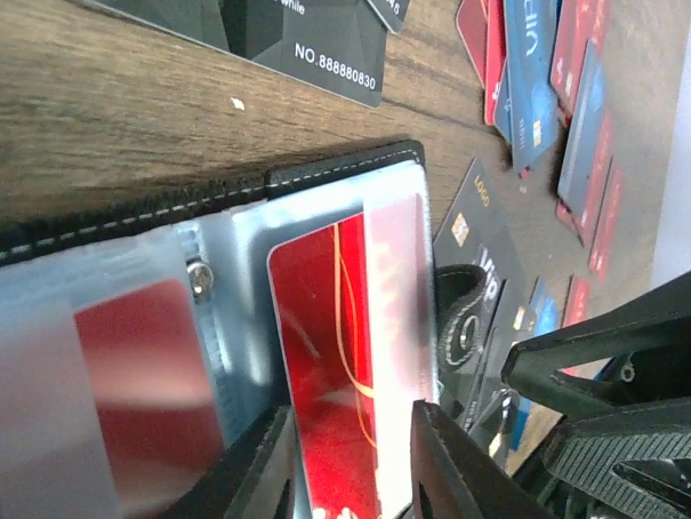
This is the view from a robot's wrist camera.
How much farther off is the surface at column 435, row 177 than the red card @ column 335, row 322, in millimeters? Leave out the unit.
44

